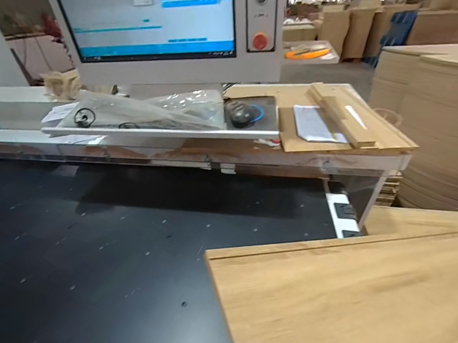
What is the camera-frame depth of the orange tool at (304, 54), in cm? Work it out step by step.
Edges: (284, 55), (330, 51)
Physical size across the line of sight ≈ 13.4 cm
Apparent size = √((330 − 284)² + (55 − 51)²) = 46 px
Focal length ≈ 230 px
Distance = focal length × physical size / apparent size = 230 × 13.4 / 46 = 67.0 cm
